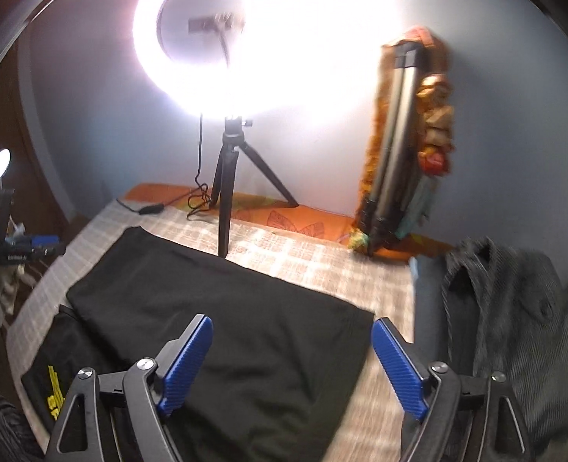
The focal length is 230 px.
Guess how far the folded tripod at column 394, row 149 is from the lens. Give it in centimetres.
24.6 centimeters.

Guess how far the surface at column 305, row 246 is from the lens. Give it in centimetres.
34.6 centimeters.

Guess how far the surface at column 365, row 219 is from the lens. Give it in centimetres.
33.2 centimeters.

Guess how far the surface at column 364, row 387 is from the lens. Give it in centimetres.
19.0 centimeters.

